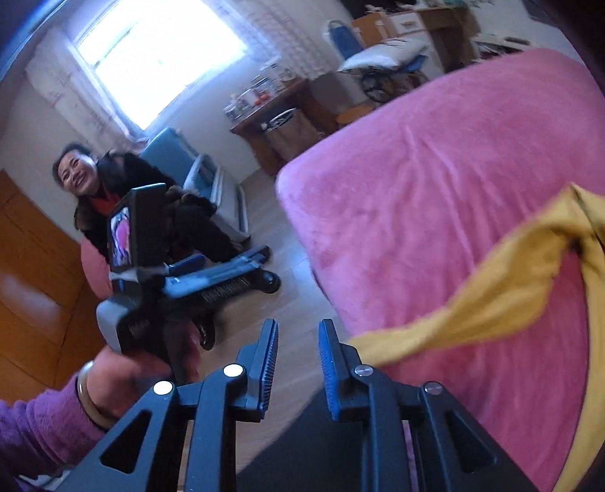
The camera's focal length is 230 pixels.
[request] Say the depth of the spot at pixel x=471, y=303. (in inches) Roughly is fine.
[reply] Approximately 7 inches.
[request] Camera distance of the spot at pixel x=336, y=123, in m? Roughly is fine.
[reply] Around 1.28 metres.
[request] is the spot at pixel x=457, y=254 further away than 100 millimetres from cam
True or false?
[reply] True
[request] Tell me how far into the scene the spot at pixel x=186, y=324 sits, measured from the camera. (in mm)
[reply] Depth: 154 millimetres.
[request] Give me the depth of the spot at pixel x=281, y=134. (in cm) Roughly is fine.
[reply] Maybe 122 centimetres.
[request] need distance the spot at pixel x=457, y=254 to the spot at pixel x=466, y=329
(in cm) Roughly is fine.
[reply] My estimate is 9 centimetres.
